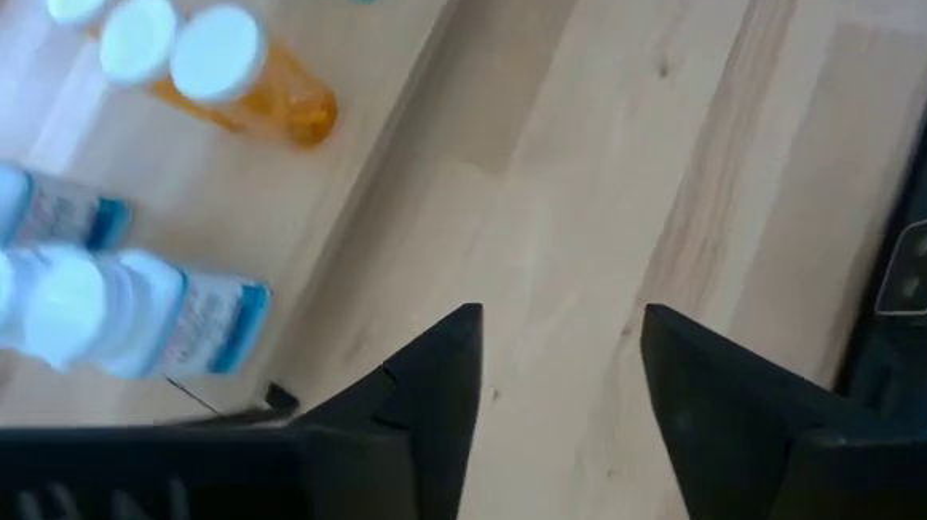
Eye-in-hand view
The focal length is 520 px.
From the camera's view, which side of the gripper is the bottle at 133,315 on, left or right?
Answer: left
Between saying the bottle at 133,315 is on the photo's right and saying it is on the photo's left, which is the mistake, the first or the second?
Answer: the first
